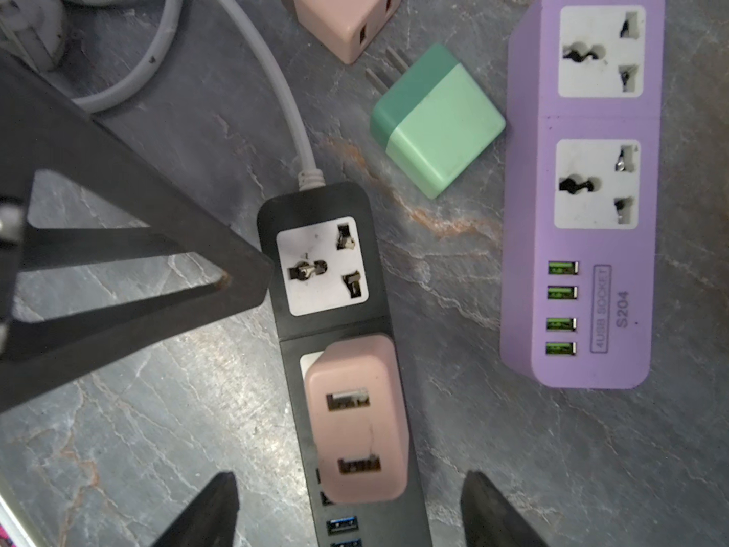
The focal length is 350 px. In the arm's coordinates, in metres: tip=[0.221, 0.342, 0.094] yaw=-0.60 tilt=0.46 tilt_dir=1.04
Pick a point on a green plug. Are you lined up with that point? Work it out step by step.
Green plug: pixel (436, 120)
Spot straight below the gripper: (344, 479)
Offset right in the image ~ 0.037 m
Offset up in the image ~ 0.119 m
Image right, in the arm's axes = (cos(yaw), sin(yaw)) = (cos(-0.60), sin(-0.60)) = (0.825, -0.565)
Image up, in the arm's axes = (-sin(yaw), cos(yaw)) = (0.565, 0.825)
Move = offset right * image right + offset up * image up = 0.037 * (0.825, -0.565) + 0.119 * (0.565, 0.825) = (0.098, 0.077) m
New position = tip + move = (0.221, 0.342) + (0.098, 0.077) = (0.319, 0.419) m
Length of the move = sqrt(0.098**2 + 0.077**2) = 0.125 m
Lined up (within 0.02 m)? 0.125 >= 0.02, so no
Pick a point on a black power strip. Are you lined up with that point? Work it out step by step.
Black power strip: pixel (374, 538)
Spot straight below the gripper: (344, 479)
Offset right in the image ~ 0.011 m
Offset up in the image ~ -0.048 m
Image right, in the arm's axes = (cos(yaw), sin(yaw)) = (cos(-0.60), sin(-0.60)) = (0.825, -0.565)
Image up, in the arm's axes = (-sin(yaw), cos(yaw)) = (0.565, 0.825)
Move = offset right * image right + offset up * image up = 0.011 * (0.825, -0.565) + (-0.048) * (0.565, 0.825) = (-0.018, -0.046) m
New position = tip + move = (0.221, 0.342) + (-0.018, -0.046) = (0.203, 0.296) m
Length of the move = sqrt((-0.018)**2 + (-0.046)**2) = 0.049 m
Lined up (within 0.02 m)? 0.049 >= 0.02, so no
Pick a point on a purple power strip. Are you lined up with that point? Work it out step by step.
Purple power strip: pixel (586, 75)
Spot straight below the gripper: (344, 479)
Offset right in the image ~ 0.097 m
Offset up in the image ~ 0.133 m
Image right, in the arm's axes = (cos(yaw), sin(yaw)) = (cos(-0.60), sin(-0.60)) = (0.825, -0.565)
Image up, in the arm's axes = (-sin(yaw), cos(yaw)) = (0.565, 0.825)
Move = offset right * image right + offset up * image up = 0.097 * (0.825, -0.565) + 0.133 * (0.565, 0.825) = (0.155, 0.055) m
New position = tip + move = (0.221, 0.342) + (0.155, 0.055) = (0.376, 0.397) m
Length of the move = sqrt(0.155**2 + 0.055**2) = 0.164 m
Lined up (within 0.02 m)? 0.164 >= 0.02, so no
